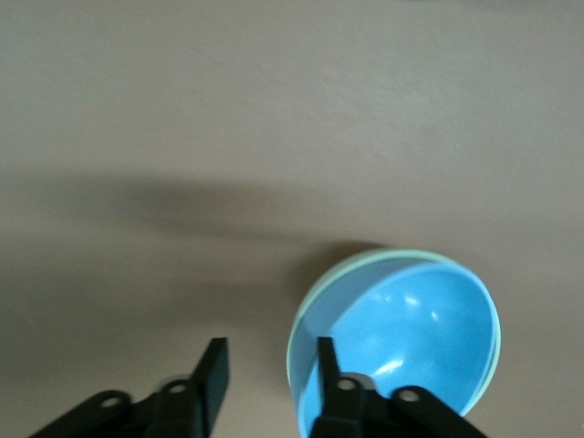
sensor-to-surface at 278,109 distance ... 23.1 cm
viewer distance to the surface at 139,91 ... 22.4 cm
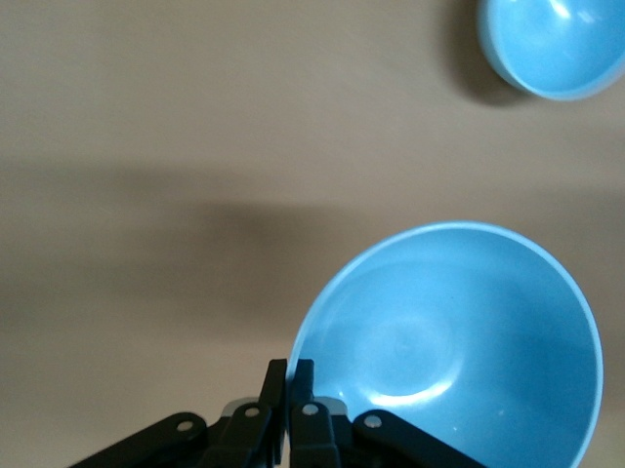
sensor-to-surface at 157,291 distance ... 36.4 cm
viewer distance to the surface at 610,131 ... 37.4 cm
